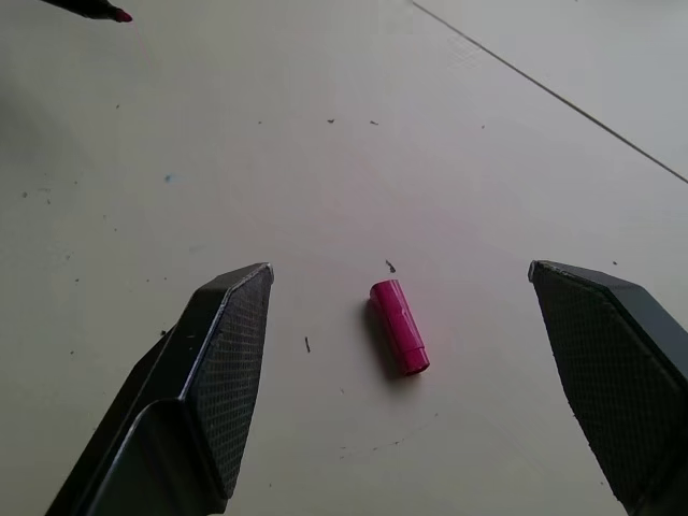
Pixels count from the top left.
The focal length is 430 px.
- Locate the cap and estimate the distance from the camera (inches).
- 398,327, 5.7 inches
